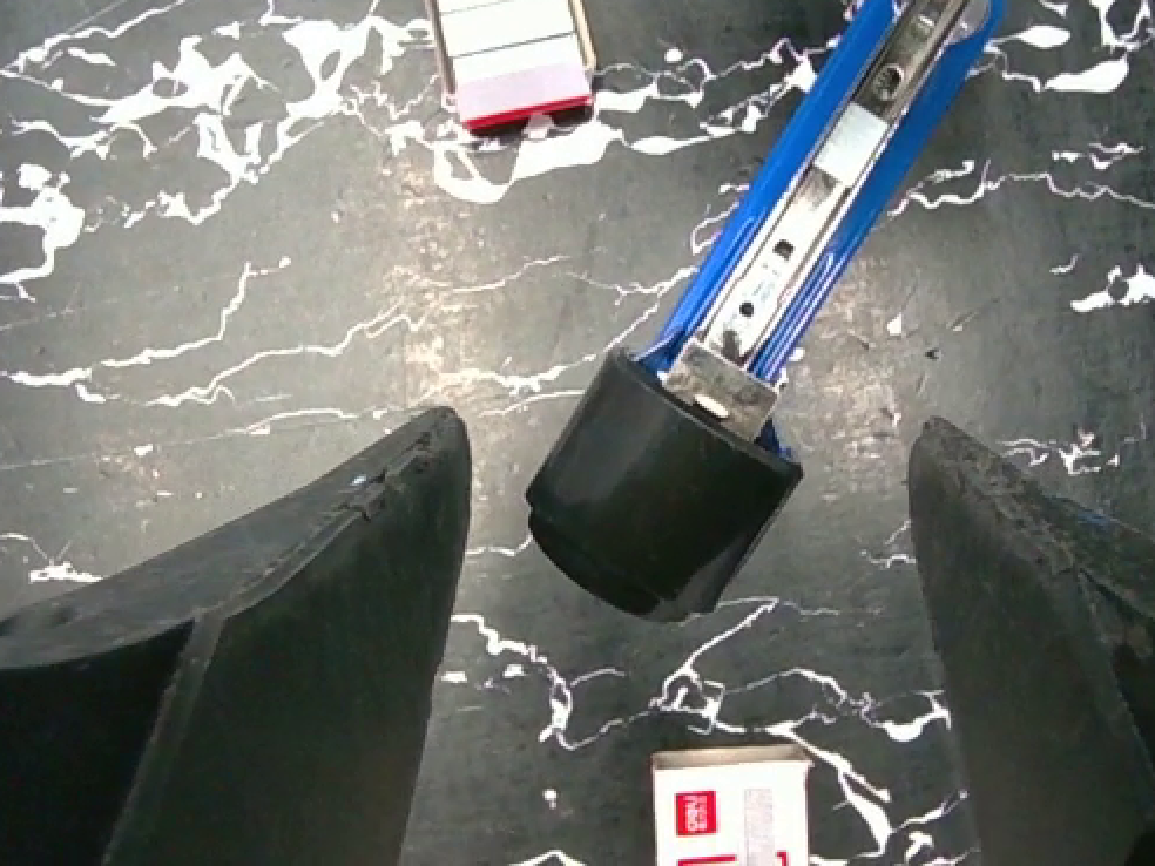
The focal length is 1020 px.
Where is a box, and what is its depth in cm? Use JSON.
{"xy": [731, 817], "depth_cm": 24.2}
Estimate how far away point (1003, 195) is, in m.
0.291
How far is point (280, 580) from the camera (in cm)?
8.4
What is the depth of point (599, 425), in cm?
11.5
